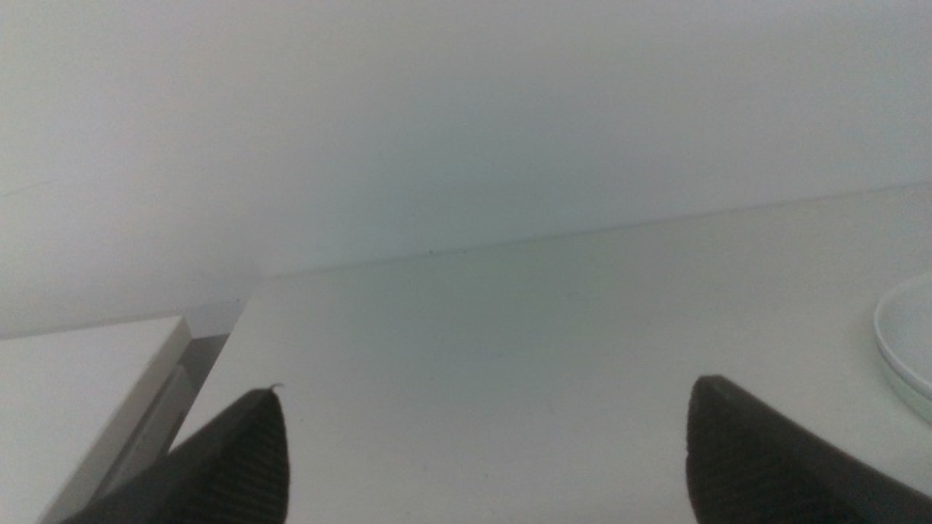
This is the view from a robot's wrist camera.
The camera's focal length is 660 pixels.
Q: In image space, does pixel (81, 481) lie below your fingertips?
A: Yes.
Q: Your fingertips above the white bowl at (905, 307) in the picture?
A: No.
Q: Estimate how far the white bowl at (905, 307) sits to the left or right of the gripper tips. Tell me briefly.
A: It's 28.9 centimeters to the right.
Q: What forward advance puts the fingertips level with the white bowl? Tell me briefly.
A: Around 29.5 centimeters to go.
